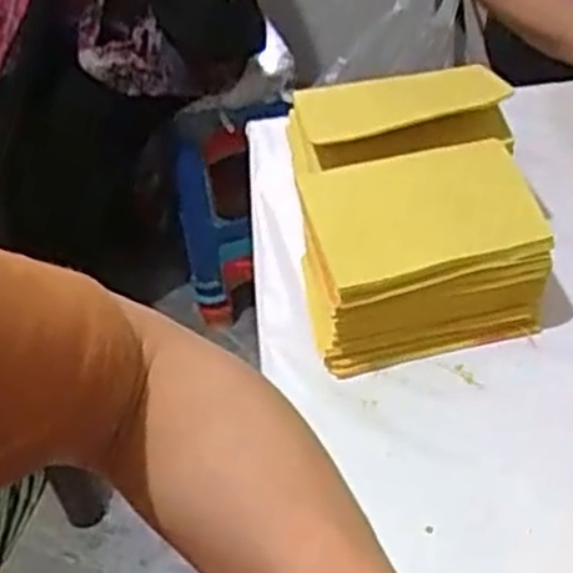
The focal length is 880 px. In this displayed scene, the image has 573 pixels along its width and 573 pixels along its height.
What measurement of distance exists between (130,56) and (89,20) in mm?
169

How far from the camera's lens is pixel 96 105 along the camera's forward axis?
1.897 m

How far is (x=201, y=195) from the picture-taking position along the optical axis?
1958mm

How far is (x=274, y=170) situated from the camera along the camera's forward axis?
0.967 m

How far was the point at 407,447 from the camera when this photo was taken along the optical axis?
1.932 feet

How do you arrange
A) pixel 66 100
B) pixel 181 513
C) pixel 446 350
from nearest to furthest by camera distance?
1. pixel 181 513
2. pixel 446 350
3. pixel 66 100

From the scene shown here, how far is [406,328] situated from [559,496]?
0.173m

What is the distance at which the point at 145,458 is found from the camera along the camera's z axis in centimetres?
31.4

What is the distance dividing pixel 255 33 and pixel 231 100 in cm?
13.4

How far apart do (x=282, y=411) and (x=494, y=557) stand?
28.2 centimetres

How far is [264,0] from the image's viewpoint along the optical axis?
84.46 inches

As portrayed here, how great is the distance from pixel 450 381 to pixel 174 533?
0.350 m

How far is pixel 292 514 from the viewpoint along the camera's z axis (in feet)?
0.945

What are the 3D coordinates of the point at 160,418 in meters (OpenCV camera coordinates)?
(-0.044, 0.047, 0.310)

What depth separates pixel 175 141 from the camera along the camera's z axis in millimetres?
1896

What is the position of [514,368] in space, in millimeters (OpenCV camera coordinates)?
(167, 60, 627)

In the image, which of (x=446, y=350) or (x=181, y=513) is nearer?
(x=181, y=513)

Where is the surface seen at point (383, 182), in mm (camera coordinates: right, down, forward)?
(75, -75, 677)

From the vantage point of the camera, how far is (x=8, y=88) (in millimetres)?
1933

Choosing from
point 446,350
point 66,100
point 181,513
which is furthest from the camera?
point 66,100
